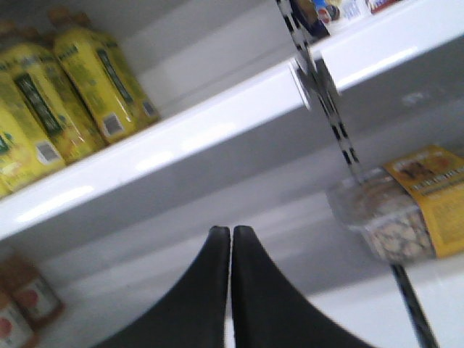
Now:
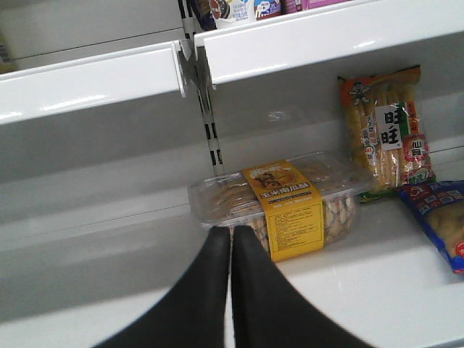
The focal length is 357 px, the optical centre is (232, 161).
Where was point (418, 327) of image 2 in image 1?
out of view
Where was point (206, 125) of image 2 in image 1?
[333, 127]
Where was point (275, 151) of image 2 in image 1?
[416, 137]
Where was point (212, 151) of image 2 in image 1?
[344, 152]
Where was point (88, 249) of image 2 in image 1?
hidden
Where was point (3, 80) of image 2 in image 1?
[159, 133]
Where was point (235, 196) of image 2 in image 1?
[380, 194]
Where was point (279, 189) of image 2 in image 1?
[433, 178]
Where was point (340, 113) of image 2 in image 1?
out of view
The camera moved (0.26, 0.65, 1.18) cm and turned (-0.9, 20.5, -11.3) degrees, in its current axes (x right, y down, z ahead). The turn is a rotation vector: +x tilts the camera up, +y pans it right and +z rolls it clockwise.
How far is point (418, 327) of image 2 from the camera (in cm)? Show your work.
Same point in image 1: out of view, so can't triangulate
Depth by eye ≈ 34.0 cm
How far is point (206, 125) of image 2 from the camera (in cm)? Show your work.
Same point in image 1: (333, 127)
Lens distortion: small
With the camera's turn undone = (333, 127) rotated by (0.9, -20.5, 11.3) degrees = (209, 130)
Parallax in y = 130 - 125 = 5 px, too small to triangulate
Depth by eye ≈ 60.2 cm
